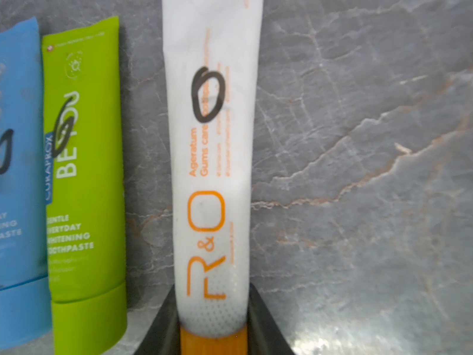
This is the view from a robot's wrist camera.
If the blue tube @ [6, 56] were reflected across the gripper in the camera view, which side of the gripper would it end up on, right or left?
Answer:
Right
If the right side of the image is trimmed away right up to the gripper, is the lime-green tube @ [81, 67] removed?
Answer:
No
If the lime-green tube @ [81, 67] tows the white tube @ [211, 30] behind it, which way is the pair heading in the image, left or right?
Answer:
Left
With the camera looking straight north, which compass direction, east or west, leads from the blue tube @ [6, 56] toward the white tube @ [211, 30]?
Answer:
East
